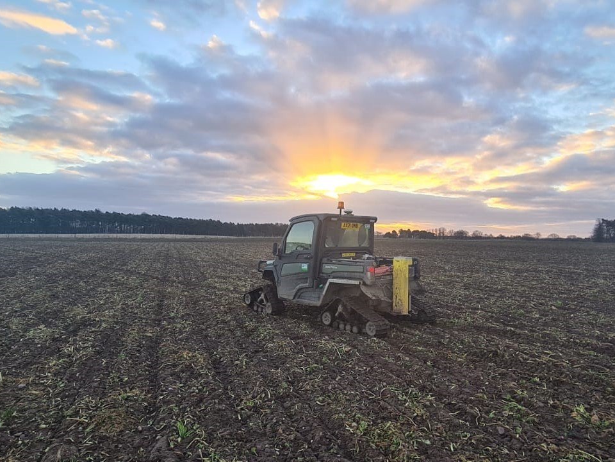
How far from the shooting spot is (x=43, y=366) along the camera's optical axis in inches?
283

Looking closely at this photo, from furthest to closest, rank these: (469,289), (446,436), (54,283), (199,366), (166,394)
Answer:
(54,283), (469,289), (199,366), (166,394), (446,436)

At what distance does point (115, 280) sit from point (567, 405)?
19.4 m

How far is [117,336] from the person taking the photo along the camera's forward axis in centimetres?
912

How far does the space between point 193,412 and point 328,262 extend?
16.4 feet

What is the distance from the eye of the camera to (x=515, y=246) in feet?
191

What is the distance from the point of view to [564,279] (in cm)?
1919

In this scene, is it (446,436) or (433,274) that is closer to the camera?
(446,436)

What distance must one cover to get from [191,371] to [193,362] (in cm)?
47

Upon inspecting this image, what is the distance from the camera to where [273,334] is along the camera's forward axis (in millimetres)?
9026

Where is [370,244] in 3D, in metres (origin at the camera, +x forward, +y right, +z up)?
(10.87, 1.84, -0.40)

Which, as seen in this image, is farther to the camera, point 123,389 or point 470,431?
point 123,389

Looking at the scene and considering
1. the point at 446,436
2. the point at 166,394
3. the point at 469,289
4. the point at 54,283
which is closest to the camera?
the point at 446,436

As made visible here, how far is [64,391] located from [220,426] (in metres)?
2.83

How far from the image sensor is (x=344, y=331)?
9008mm

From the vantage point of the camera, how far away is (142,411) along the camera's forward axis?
5.31m

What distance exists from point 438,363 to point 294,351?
2788mm

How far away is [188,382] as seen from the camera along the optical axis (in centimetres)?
627

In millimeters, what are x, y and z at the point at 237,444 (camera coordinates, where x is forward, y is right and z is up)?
(4368, -755, -2375)

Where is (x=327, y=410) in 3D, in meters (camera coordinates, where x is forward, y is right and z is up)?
(5.07, 0.27, -2.38)

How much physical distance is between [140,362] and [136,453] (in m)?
3.26

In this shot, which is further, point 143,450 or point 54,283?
point 54,283

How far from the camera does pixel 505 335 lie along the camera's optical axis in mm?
8536
